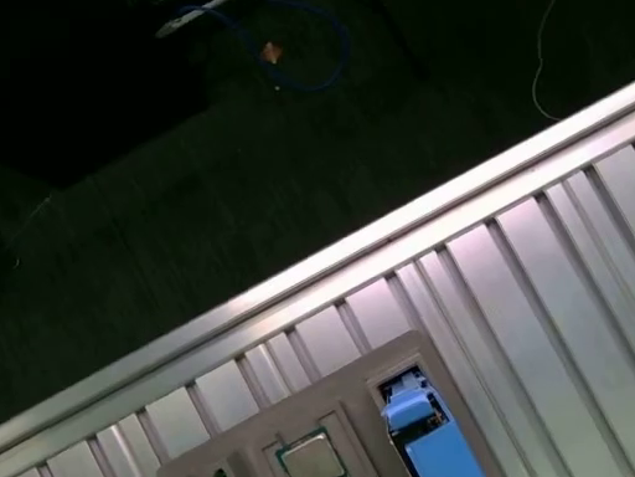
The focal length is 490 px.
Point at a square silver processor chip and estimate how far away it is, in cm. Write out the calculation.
Location: (314, 465)
Endpoints: (291, 476), (336, 453)
Size in the image = √((336 - 291)² + (476 - 453)²) = 51 px
Physical size ≈ 3.3 cm
Distance = focal length × physical size / size in the image = 490 × 3.3 / 51 = 31.7 cm
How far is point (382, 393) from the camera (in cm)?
29.9
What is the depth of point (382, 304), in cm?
34.2
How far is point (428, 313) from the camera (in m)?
0.341
